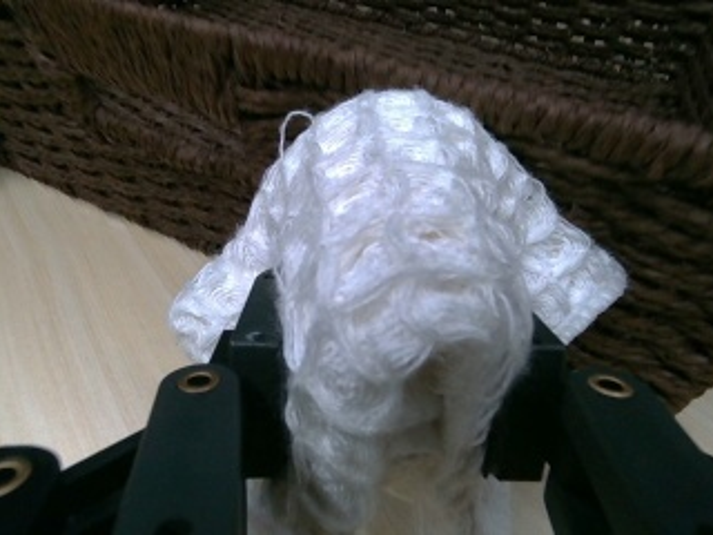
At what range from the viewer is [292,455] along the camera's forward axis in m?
0.074

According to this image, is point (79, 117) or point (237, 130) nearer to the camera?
point (237, 130)

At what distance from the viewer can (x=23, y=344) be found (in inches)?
7.97

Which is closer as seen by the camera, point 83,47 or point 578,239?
point 578,239

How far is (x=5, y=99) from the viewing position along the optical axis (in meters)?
0.221

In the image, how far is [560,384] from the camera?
0.074m

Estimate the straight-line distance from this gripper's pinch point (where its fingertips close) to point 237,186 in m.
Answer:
0.088

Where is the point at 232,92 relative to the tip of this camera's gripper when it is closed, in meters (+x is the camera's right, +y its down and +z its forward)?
(-0.037, -0.057, 0.024)

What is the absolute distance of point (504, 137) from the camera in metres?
0.106

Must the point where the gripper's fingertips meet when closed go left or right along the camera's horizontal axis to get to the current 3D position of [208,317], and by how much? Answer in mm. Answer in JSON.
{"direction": "left", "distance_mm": 32}

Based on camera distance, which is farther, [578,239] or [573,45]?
[573,45]

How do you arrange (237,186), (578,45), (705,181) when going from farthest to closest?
(578,45), (237,186), (705,181)

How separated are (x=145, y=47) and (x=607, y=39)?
29.8 centimetres

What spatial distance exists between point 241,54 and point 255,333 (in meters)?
0.084

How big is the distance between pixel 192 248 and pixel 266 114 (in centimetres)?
12.0

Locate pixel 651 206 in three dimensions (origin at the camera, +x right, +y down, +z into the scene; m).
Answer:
(0.063, -0.013, 0.108)

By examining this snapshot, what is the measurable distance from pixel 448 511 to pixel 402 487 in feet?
0.034

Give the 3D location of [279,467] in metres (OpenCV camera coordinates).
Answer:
(-0.012, 0.032, 0.077)

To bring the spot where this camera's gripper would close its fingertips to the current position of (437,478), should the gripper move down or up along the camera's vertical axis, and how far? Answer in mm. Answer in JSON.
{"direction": "down", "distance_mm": 27}

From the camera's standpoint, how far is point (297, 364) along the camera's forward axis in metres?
0.071

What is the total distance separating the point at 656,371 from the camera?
14.4 cm

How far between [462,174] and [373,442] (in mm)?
43

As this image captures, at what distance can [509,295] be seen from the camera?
6.9cm

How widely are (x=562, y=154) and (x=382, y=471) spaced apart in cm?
7.6

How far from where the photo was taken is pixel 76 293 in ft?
0.722

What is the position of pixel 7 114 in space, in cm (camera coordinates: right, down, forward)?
(-17.7, -7.8, 23.4)

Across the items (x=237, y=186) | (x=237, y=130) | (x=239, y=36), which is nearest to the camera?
(x=239, y=36)
